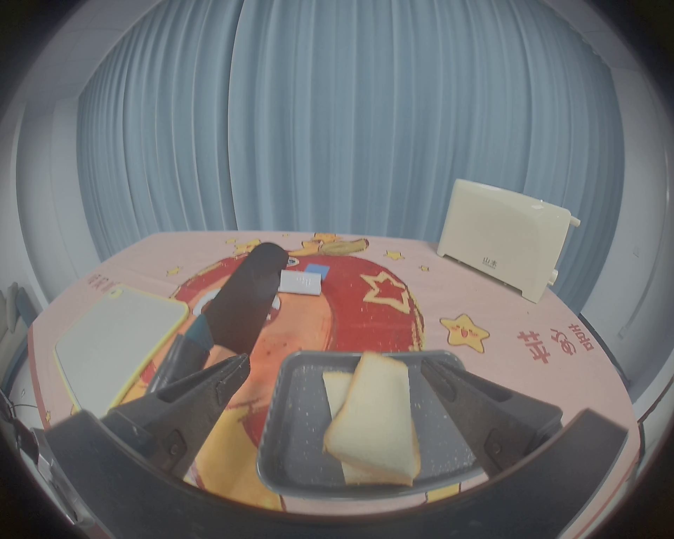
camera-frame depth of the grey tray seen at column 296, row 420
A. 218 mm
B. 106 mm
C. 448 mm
B
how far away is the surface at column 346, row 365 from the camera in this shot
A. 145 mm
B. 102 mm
A
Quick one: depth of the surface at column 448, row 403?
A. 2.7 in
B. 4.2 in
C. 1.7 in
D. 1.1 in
A
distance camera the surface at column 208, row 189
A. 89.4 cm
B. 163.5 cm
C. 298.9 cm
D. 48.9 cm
A
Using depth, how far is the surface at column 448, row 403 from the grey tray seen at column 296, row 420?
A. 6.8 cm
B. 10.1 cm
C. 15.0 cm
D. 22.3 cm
B
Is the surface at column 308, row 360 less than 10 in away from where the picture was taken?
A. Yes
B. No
A
